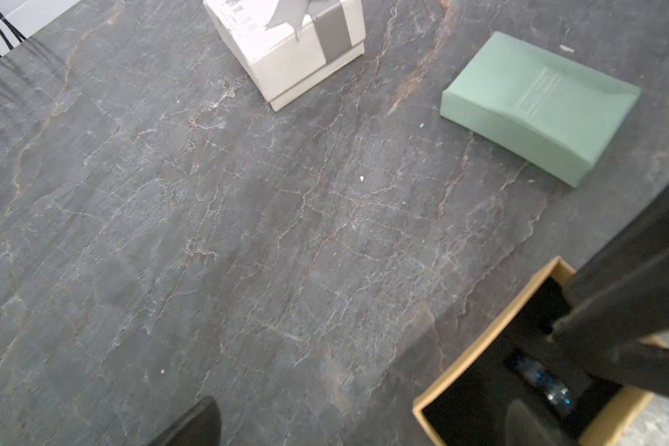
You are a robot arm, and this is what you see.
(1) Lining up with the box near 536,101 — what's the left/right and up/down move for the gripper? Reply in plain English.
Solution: Move the gripper 0.087 metres right and 0.078 metres up.
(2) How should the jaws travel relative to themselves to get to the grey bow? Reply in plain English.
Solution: Approximately 0.042 metres left, 0.123 metres up and 0.149 metres forward.
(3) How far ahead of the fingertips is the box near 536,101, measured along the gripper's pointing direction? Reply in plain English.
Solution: It's 0.102 metres.
